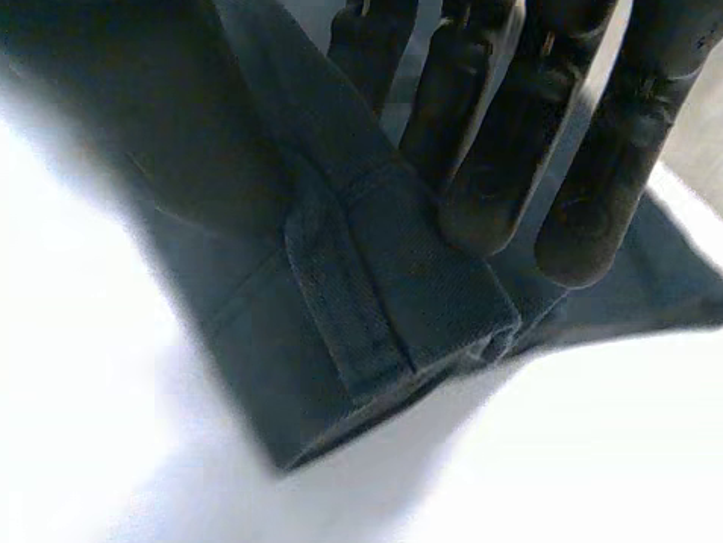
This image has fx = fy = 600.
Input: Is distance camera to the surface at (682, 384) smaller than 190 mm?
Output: Nope
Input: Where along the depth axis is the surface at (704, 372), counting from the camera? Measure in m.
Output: 0.302
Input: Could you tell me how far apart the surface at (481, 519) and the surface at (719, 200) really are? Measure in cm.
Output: 49.5
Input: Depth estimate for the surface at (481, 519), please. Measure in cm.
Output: 17.6
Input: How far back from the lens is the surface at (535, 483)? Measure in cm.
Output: 19.6
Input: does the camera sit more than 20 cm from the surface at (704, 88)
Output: Yep
